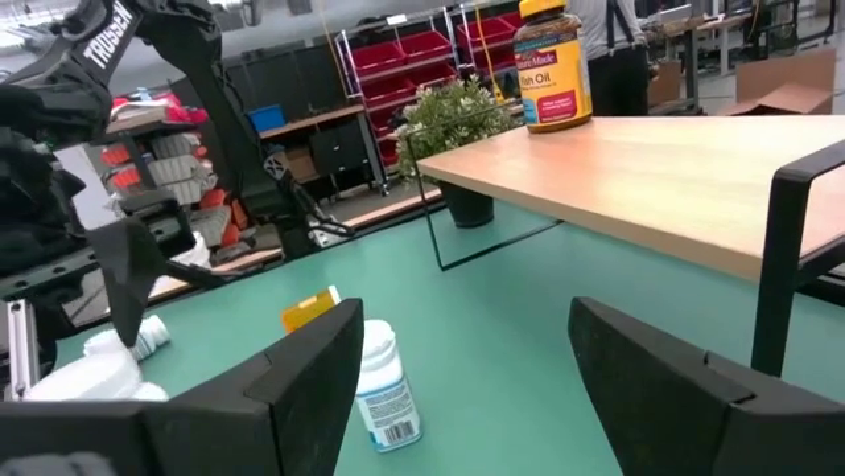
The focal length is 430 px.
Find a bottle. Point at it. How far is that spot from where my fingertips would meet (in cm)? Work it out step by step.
Where the fingertips would meet: pixel (465, 312), depth ~ 10.9 cm
Bottle: pixel (552, 73), depth ~ 43.4 cm
Ahead = object depth - fingertip depth = 43.4 - 10.9 = 32.5 cm
Right of the fingertips ~ 12.0 cm
Down from the fingertips ~ -18.8 cm
Distance = sqrt(ahead**2 + right**2 + down**2) = sqrt(32.5**2 + 12.0**2 + (-18.8)**2) = 39.4 cm
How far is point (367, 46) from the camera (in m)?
4.277
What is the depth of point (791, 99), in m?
2.724
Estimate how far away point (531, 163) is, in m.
0.369
